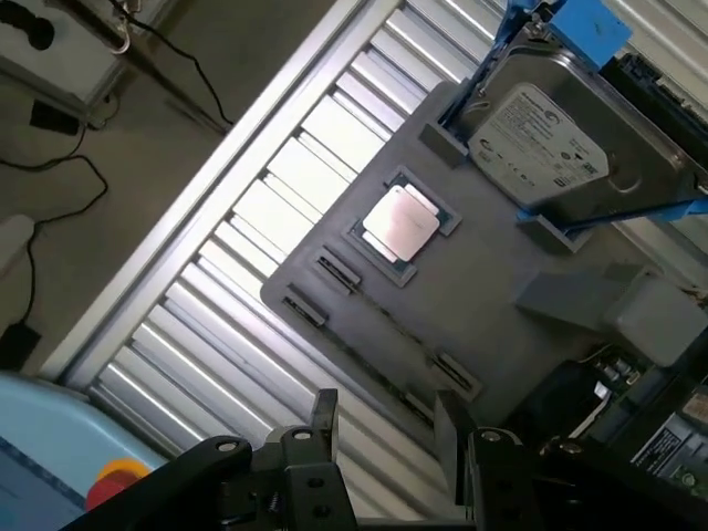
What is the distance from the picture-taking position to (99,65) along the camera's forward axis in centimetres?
99.4

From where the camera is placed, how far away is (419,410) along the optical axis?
293 millimetres

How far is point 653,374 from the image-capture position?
319 millimetres

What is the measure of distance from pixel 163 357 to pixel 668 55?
43.4 centimetres

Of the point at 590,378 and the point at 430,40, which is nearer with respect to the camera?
the point at 590,378

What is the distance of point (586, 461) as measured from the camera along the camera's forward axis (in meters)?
0.092

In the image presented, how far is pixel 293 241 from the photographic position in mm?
319

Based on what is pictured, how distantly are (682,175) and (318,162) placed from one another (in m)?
0.218

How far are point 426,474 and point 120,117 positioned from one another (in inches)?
47.48

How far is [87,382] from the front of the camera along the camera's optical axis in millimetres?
321

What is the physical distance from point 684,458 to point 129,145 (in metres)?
1.275

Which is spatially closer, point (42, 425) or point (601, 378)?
point (601, 378)

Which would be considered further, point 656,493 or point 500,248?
point 500,248

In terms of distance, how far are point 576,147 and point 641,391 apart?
21.7 centimetres

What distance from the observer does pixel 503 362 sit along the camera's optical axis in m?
0.313

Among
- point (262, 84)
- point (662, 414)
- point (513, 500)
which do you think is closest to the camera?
point (513, 500)

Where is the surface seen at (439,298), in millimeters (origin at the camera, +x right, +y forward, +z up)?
(62, 312, -20)

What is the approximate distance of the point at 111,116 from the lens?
114.9cm

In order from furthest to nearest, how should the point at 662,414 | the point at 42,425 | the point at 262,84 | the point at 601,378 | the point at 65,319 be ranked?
1. the point at 65,319
2. the point at 262,84
3. the point at 662,414
4. the point at 42,425
5. the point at 601,378

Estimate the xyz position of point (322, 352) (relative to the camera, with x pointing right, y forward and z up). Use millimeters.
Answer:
(-22, 317, -59)

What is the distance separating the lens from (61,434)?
0.917ft

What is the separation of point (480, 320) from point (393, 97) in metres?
0.173

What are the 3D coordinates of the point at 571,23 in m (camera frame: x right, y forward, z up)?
(0.079, 0.155, 0.089)
